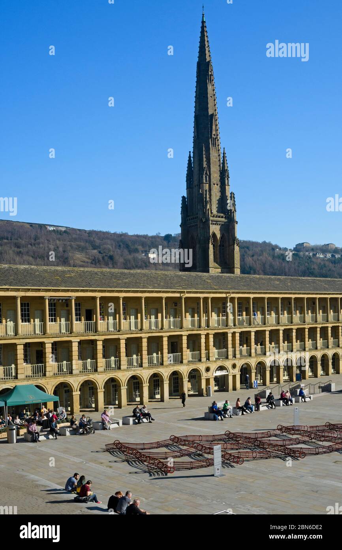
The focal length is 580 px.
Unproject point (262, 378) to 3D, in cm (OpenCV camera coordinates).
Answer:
(946, 1069, 6031)

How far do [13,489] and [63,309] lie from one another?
839 inches

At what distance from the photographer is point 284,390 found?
55.0 m

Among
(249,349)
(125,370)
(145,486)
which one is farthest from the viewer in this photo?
(249,349)

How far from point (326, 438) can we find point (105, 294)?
64.6ft

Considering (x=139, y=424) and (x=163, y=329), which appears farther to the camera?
(x=163, y=329)

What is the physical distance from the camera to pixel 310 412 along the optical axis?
41.7 m

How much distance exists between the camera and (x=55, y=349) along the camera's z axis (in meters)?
42.7

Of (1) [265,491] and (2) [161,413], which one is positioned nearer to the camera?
(1) [265,491]

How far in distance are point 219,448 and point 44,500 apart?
7.88 m

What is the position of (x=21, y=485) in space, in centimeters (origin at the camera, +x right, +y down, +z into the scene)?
(-607, 852, 2358)

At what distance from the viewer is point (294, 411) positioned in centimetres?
3509

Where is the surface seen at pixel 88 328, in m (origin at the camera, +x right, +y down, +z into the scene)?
(-6.24, 4.03, 44.03)

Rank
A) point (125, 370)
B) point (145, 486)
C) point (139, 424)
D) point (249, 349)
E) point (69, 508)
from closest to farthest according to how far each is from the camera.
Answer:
point (69, 508), point (145, 486), point (139, 424), point (125, 370), point (249, 349)

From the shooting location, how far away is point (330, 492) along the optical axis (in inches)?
886

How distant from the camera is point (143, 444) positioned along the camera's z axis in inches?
1185

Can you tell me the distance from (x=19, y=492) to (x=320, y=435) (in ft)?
55.9

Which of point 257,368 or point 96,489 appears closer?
point 96,489

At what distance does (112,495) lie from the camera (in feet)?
62.4

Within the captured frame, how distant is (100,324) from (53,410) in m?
7.60

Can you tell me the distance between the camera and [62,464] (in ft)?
90.3

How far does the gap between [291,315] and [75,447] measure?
119 ft

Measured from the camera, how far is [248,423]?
123 ft
